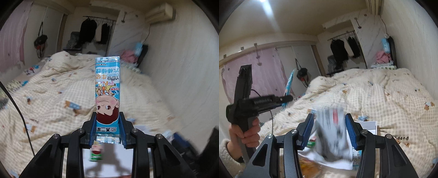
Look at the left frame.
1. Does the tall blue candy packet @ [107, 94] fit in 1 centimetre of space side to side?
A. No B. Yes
A.
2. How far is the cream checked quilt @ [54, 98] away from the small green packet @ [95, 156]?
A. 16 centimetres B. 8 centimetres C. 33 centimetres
C.
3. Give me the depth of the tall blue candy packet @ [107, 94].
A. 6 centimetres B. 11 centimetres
B.
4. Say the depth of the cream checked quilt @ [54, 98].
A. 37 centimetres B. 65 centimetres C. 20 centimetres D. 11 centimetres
A.
